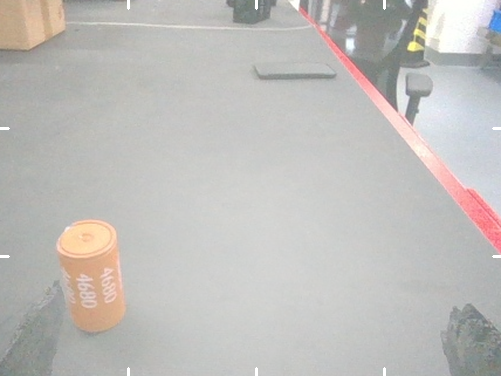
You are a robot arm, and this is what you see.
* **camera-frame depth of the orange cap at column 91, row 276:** 34.3 cm
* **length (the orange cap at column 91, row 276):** 9.1 cm
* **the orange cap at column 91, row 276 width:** 4.3 cm
